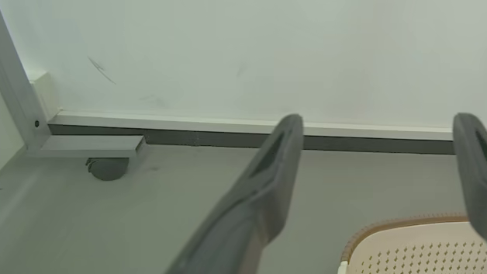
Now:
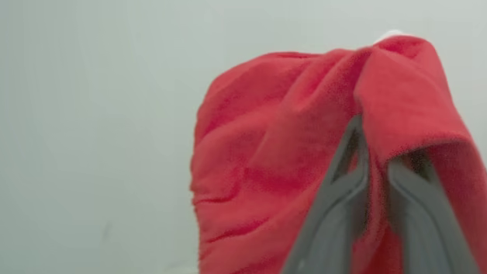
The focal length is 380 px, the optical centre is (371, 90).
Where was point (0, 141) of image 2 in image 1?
out of view
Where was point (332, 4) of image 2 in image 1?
out of view
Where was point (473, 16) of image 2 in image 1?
out of view
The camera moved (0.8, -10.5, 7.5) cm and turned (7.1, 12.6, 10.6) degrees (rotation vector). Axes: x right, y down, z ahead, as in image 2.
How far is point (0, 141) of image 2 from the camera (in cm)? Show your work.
Match in image 1: out of view, so can't triangulate
Depth by eye ≈ 43.3 cm
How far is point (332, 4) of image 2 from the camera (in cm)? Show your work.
Match in image 1: out of view, so can't triangulate
Depth by eye ≈ 52.8 cm
